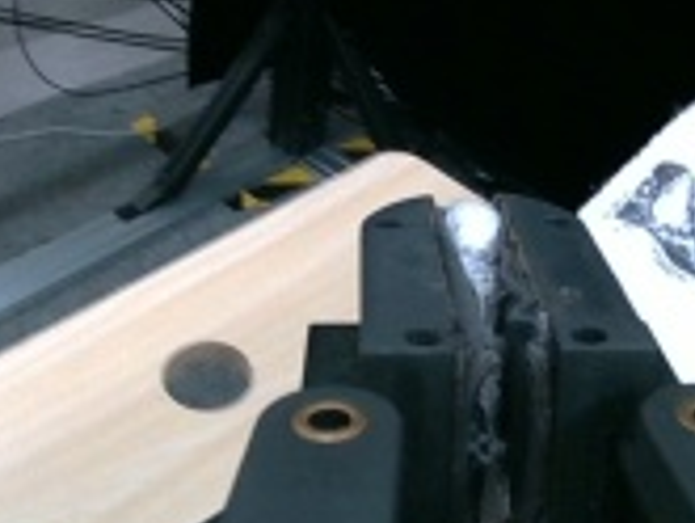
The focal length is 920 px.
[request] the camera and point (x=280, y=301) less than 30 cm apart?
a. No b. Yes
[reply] a
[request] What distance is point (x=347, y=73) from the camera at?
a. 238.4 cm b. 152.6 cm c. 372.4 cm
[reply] b
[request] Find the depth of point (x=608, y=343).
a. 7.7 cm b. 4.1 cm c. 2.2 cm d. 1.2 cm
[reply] a
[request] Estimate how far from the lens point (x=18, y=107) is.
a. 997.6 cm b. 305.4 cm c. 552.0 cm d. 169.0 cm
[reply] d
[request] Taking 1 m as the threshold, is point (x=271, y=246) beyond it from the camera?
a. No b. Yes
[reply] a
